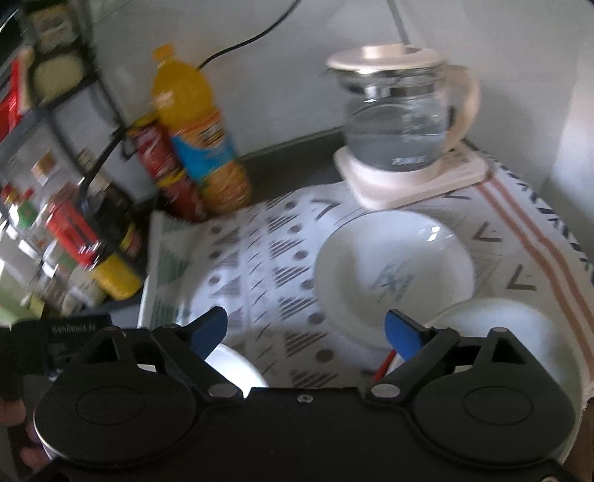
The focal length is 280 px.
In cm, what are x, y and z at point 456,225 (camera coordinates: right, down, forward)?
(20.6, -2.7, 33.5)

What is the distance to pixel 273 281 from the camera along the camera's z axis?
347 millimetres

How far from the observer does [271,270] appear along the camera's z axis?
1.177ft

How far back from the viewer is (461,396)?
0.049m

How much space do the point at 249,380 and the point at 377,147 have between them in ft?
1.019

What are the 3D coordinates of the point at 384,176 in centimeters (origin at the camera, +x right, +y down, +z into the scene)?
(10.9, -9.5, 36.2)

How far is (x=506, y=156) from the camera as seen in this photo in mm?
612

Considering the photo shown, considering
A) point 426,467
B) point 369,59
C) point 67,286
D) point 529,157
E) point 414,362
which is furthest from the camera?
point 529,157

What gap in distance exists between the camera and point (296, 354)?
0.278m

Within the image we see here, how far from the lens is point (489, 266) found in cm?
28.6

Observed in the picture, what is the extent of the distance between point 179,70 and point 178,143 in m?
0.106

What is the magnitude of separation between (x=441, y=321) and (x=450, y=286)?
141 mm

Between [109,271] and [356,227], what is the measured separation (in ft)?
1.111

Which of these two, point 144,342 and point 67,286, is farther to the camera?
point 67,286

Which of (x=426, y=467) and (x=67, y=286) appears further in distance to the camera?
(x=67, y=286)

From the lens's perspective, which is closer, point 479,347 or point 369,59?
point 479,347

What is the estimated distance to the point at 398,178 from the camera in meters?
0.355

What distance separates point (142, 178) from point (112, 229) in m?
0.166

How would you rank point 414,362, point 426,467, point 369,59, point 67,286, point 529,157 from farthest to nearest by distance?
point 529,157 → point 67,286 → point 369,59 → point 414,362 → point 426,467

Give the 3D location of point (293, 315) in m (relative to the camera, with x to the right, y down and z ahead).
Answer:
(-0.013, 0.080, 0.311)

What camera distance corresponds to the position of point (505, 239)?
0.303 m

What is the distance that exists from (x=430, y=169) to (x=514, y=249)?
6.38 inches

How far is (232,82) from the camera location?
37.4 cm
